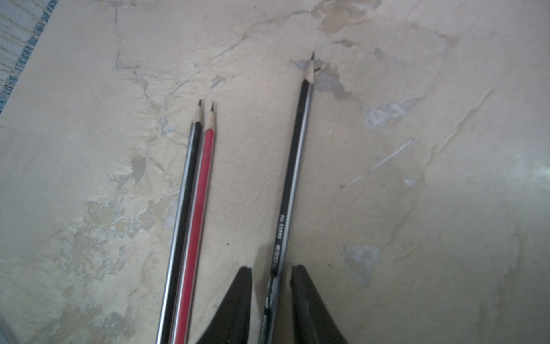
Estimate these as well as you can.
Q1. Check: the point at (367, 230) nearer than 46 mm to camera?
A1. no

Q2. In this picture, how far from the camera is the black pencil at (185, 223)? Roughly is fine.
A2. 119 mm

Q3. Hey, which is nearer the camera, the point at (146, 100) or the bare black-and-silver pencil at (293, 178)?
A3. the bare black-and-silver pencil at (293, 178)

